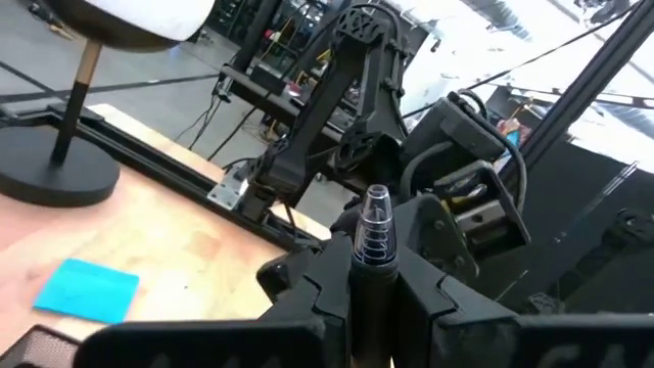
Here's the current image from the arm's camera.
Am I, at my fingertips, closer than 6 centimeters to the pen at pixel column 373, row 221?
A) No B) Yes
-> B) Yes
